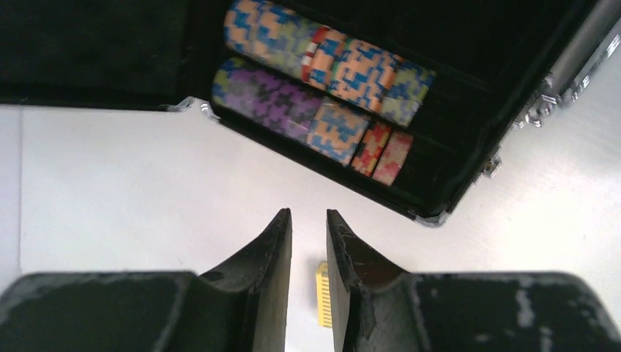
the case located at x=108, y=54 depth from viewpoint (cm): 20.5
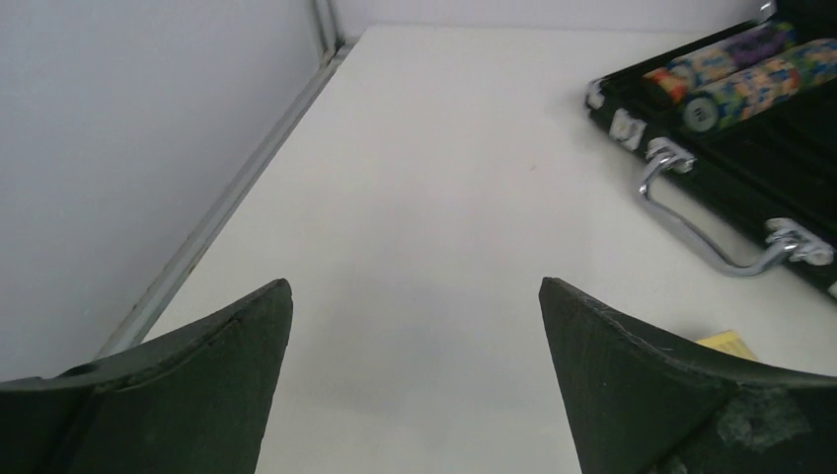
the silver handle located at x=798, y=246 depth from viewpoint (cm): 25.4
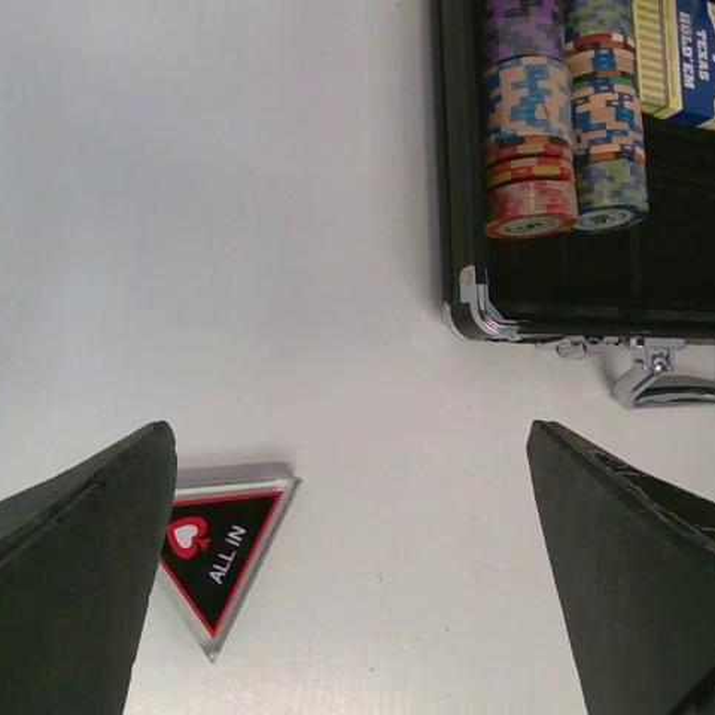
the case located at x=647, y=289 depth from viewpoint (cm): 32.4
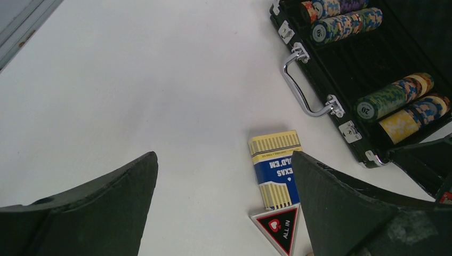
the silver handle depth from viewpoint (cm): 33.6
